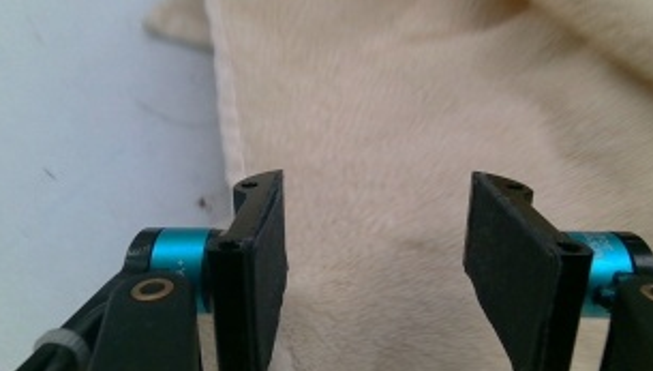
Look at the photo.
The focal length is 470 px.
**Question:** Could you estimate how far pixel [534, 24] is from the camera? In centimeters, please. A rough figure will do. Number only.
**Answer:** 19

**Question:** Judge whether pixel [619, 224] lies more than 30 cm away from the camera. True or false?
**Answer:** false

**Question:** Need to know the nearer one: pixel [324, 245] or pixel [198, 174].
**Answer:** pixel [324, 245]

